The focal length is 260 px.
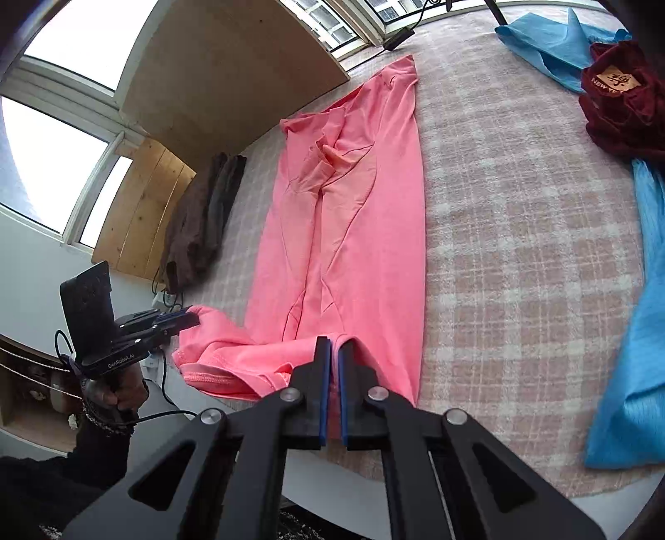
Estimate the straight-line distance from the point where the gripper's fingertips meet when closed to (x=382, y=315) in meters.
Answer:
0.070

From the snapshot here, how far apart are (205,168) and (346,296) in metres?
0.447

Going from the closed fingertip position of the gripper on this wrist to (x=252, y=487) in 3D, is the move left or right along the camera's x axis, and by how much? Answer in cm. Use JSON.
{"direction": "left", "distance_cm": 2.0}

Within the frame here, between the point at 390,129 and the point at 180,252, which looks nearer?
the point at 390,129

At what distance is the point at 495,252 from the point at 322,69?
428 mm

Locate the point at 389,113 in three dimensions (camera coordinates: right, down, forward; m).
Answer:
(0.066, -0.191, 0.252)

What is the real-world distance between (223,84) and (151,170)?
39.7 centimetres

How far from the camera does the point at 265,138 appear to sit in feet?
1.620

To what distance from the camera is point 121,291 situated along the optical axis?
53.9 centimetres

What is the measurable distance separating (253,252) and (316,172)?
0.477 ft

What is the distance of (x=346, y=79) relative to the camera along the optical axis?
1.188 feet

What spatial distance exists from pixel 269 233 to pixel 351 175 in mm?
131

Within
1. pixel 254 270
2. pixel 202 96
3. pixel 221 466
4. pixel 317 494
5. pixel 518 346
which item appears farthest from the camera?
pixel 202 96

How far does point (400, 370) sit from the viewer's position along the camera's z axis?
0.547 feet

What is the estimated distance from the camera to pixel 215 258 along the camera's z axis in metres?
0.431

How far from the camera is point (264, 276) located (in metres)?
0.300

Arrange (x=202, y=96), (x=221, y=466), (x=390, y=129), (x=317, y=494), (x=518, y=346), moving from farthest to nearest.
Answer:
(x=202, y=96) > (x=390, y=129) > (x=317, y=494) > (x=518, y=346) > (x=221, y=466)

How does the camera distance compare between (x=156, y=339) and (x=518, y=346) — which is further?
(x=156, y=339)

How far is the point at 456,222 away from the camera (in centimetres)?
18.2

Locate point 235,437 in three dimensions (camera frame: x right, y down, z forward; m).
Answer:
(-0.029, 0.048, 0.062)

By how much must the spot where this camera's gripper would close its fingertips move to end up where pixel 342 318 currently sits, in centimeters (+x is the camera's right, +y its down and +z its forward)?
(0.6, -0.1, 8.3)

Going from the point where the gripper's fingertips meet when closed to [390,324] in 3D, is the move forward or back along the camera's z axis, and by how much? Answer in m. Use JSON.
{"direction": "forward", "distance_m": 0.055}

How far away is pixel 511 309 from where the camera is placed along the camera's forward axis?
0.140 m

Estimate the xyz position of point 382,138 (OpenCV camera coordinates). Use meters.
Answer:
(0.053, -0.149, 0.248)

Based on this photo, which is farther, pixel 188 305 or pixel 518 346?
pixel 188 305

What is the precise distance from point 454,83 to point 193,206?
47.0 cm

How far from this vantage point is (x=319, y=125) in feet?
1.072
